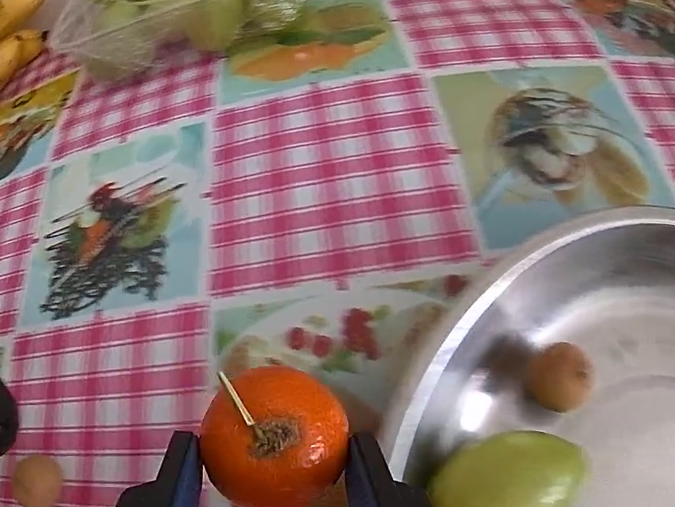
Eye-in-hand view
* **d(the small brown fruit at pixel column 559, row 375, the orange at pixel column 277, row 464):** 11.0 cm
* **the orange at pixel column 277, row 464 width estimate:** 3.6 cm
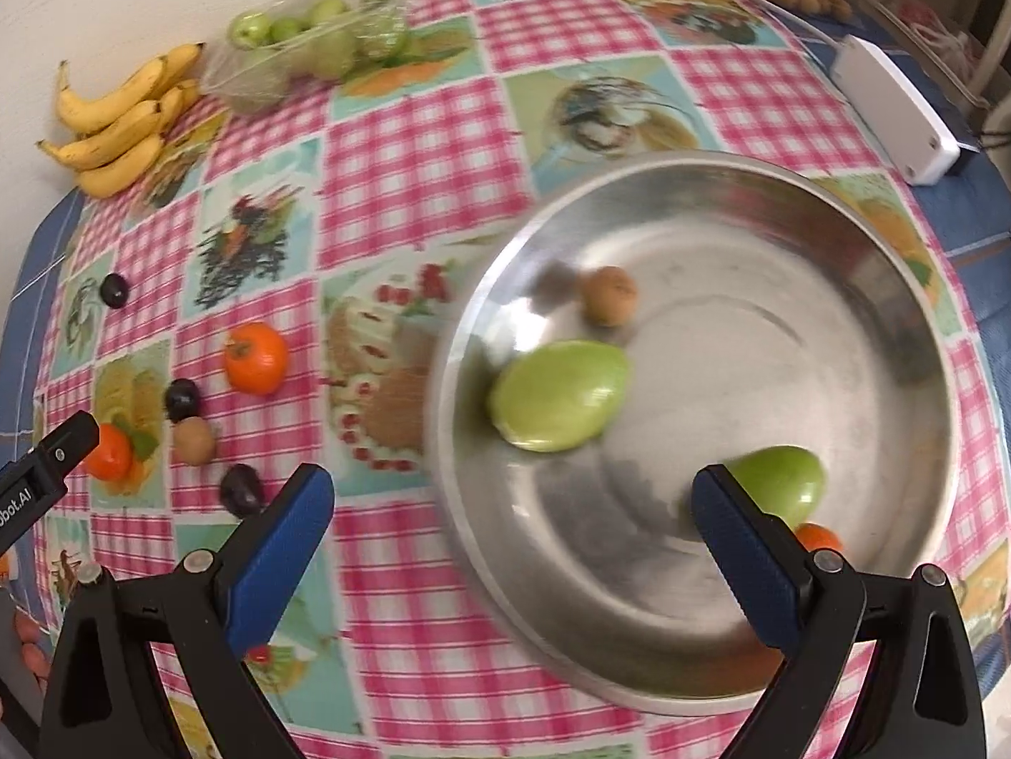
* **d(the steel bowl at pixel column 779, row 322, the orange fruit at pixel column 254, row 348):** 24.8 cm
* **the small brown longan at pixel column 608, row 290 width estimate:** 2.3 cm
